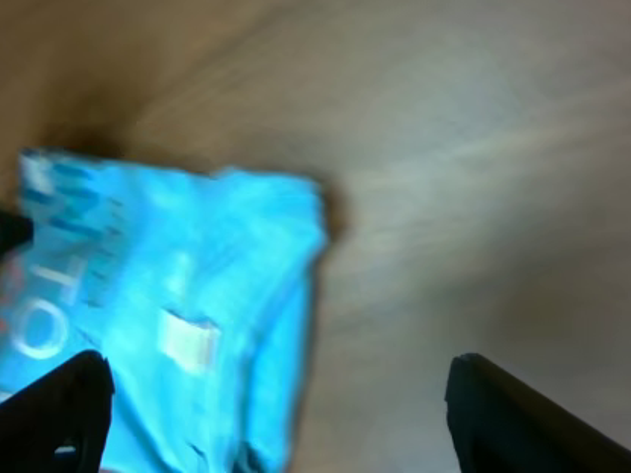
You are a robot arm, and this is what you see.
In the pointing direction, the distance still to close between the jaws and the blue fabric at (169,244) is 20 cm.
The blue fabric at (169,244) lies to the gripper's left.
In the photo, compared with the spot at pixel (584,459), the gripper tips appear higher.
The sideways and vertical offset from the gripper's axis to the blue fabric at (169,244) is 7 cm to the left and 8 cm down.
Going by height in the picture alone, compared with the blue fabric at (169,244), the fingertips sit lower.
